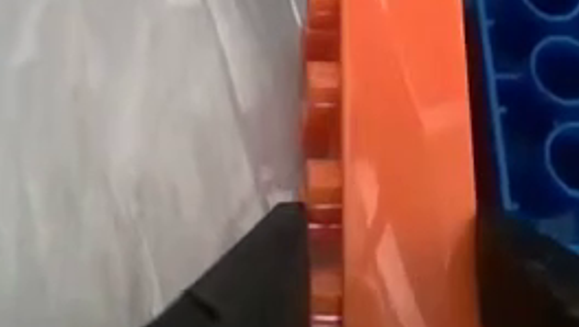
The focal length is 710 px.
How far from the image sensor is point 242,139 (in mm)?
136

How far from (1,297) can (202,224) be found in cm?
3.6

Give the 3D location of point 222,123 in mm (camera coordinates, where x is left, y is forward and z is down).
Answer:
(13, 136, -8)

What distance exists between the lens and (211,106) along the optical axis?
0.137 meters

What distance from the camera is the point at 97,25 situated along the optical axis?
0.139 metres

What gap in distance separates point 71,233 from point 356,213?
0.056 meters

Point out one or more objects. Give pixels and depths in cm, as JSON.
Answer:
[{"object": "orange block", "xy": [406, 145], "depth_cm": 10.4}]

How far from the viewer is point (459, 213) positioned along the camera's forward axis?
10.1 cm

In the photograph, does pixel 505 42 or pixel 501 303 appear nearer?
pixel 501 303

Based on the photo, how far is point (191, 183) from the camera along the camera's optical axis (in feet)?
0.436

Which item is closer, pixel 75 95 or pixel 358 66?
pixel 358 66

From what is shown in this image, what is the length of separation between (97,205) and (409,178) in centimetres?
5.9

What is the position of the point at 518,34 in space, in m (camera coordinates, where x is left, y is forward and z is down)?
(-0.041, 0.127, -0.023)

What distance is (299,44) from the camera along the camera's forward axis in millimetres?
143

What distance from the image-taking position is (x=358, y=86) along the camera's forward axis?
4.18 inches

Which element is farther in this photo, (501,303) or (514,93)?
(514,93)

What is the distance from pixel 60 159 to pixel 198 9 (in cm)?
4.0

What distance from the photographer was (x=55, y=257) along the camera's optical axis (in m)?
0.127
